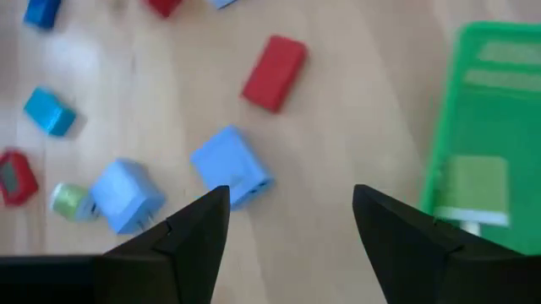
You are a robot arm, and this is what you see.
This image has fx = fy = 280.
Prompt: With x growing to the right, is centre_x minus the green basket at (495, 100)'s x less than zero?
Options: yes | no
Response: yes

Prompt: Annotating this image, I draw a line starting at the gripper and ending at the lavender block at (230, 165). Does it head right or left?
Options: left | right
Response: left

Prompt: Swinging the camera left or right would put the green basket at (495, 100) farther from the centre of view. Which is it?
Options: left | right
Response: left

